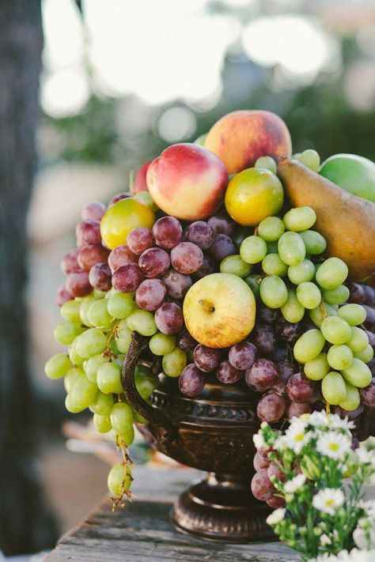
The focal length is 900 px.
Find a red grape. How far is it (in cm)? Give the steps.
Position in the image: (262, 375)
Edges: (248, 386), (274, 363)
Apparent span = √((274 - 248)² + (386 - 363)²) = 35 px
Real span ≈ 2.8 cm
Distance = focal length · real span / apparent span = 900 · 2.8 / 35 = 72.0 cm
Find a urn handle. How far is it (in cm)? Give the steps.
Position in the image: (134, 394)
Edges: (131, 333), (164, 439)
Apparent span = √((164 - 131)² + (439 - 333)²) = 111 px
Real span ≈ 9.3 cm
Distance = focal length · real span / apparent span = 900 · 9.3 / 111 = 75.4 cm
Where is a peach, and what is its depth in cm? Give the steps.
Position in the image: (248, 138)
Edges: (204, 144), (289, 134)
Apparent span = √((289 - 204)² + (144 - 134)²) = 86 px
Real span ≈ 8.1 cm
Distance = focal length · real span / apparent span = 900 · 8.1 / 86 = 84.8 cm
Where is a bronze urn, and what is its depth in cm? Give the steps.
Position in the image: (206, 450)
Edges: (134, 333), (250, 540)
Apparent span = √((250 - 134)² + (540 - 333)²) = 237 px
Real span ≈ 21.3 cm
Distance = focal length · real span / apparent span = 900 · 21.3 / 237 = 80.9 cm
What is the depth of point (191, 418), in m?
0.788
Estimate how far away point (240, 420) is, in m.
0.775
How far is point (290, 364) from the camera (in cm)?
74.1
